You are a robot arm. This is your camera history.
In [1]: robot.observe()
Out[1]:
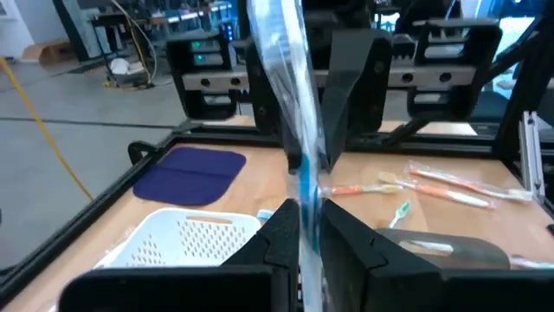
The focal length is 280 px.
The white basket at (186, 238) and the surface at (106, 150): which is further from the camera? The surface at (106, 150), it's more distant.
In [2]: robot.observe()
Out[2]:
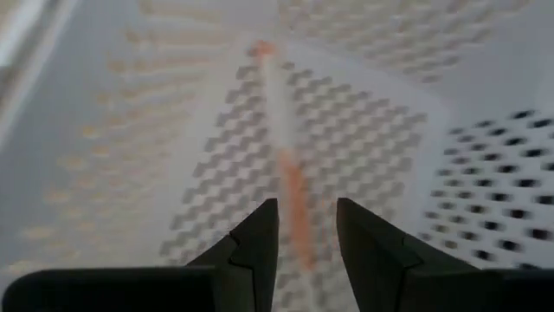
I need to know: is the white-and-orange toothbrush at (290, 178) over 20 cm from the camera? no
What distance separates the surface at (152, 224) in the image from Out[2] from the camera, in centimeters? Maybe 14.2 cm.
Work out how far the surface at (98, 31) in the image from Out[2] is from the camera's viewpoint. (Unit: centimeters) That's 15.5 cm.
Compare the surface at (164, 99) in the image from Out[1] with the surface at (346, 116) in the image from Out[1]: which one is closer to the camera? Looks like the surface at (346, 116) in the image from Out[1].
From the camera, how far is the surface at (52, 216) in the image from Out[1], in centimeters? Roughly 175.4 cm from the viewpoint.
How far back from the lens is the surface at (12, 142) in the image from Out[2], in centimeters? 14.8 cm.
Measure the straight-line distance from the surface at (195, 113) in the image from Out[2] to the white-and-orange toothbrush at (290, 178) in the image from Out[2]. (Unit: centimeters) Just about 6.1 cm.
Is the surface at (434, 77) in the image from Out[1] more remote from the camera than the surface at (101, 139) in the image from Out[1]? no
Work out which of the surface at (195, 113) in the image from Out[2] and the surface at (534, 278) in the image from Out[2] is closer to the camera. Pretty sure it's the surface at (534, 278) in the image from Out[2].
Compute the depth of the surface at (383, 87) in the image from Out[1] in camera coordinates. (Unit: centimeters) Roughly 14.9 cm from the viewpoint.
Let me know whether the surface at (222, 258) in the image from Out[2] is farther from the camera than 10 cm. no
